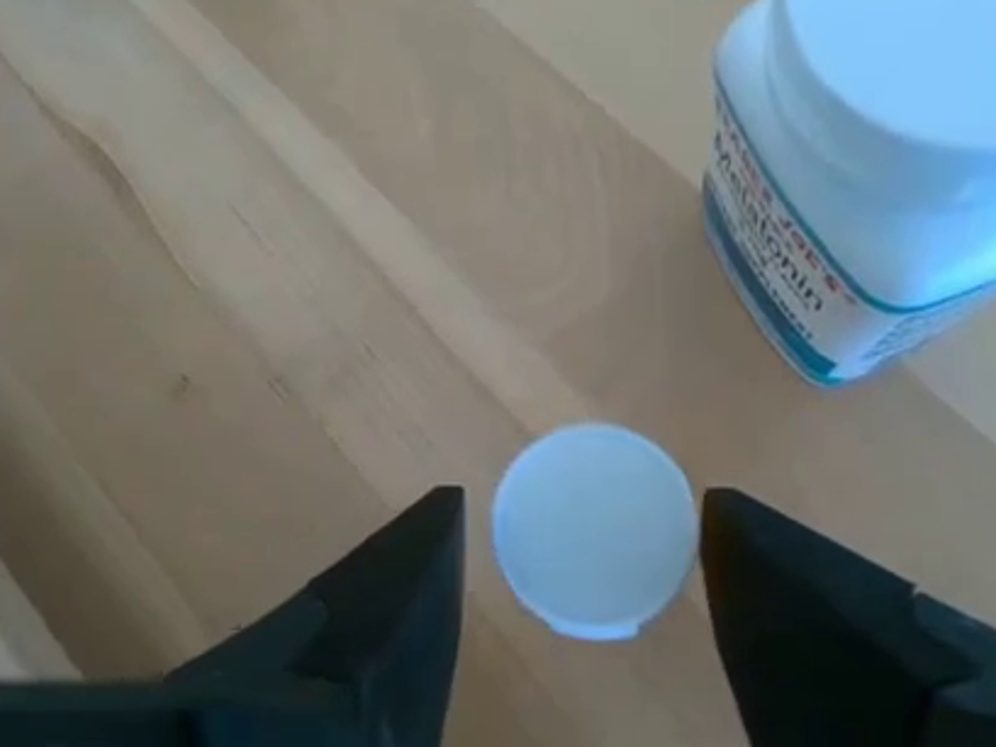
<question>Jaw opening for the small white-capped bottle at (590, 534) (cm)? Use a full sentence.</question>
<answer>The small white-capped bottle at (590, 534) measures 2.5 cm across.</answer>
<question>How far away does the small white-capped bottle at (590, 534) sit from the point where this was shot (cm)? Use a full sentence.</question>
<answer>The distance between the lens and the small white-capped bottle at (590, 534) is 9.8 cm.</answer>
